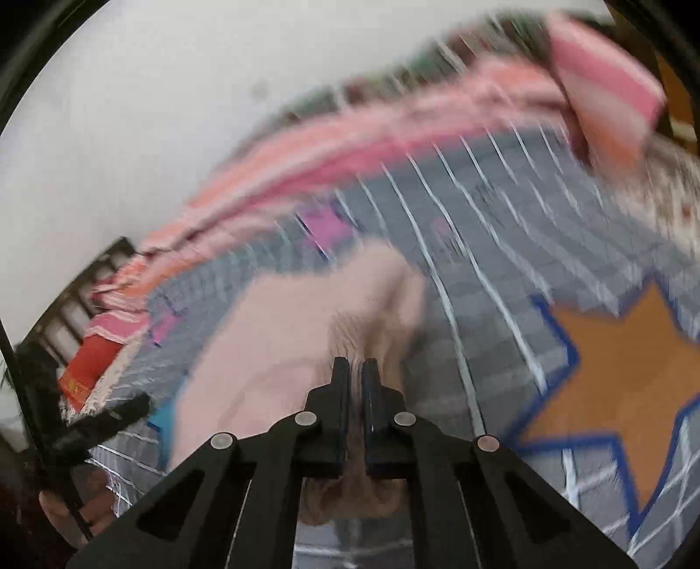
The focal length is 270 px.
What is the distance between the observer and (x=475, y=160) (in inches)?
12.88

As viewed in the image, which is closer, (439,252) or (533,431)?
(533,431)

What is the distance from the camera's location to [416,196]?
1.201 feet

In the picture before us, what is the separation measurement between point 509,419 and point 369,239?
0.979ft

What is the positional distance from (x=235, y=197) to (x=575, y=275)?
54.2 cm

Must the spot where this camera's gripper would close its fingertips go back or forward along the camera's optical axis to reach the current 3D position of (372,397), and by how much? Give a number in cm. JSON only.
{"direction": "back", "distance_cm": 3.9}

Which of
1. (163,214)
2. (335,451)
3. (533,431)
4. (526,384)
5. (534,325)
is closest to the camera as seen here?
(335,451)

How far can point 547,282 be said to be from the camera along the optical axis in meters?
0.174

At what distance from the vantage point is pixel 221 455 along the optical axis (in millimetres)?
57

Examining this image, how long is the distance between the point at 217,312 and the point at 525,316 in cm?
46.8

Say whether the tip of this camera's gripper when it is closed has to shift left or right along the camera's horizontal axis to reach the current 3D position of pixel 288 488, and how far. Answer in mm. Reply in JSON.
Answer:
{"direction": "left", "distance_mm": 17}

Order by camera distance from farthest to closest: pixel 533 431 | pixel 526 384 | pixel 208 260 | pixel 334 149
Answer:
pixel 208 260
pixel 334 149
pixel 526 384
pixel 533 431

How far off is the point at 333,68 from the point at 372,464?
0.711m

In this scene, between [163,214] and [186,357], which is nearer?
[186,357]

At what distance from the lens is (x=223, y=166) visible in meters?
0.552

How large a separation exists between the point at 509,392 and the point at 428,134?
0.387 metres

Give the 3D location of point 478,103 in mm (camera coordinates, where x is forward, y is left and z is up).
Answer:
(313, -196, 311)

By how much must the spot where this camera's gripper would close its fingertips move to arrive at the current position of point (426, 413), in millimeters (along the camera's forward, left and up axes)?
(10, -39, -28)

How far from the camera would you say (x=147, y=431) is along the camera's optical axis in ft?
0.802

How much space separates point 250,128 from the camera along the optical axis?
581mm

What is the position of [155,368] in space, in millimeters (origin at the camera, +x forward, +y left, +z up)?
(383, 367, -128)

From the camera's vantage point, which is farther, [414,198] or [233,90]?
[233,90]

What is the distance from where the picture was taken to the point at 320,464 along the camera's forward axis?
64 mm

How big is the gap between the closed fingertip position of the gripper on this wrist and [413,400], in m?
0.046

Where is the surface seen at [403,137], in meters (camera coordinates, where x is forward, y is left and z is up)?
(0.372, -0.077, 0.257)

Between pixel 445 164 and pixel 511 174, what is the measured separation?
0.326ft

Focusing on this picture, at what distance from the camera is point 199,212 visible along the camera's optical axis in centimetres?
50.1
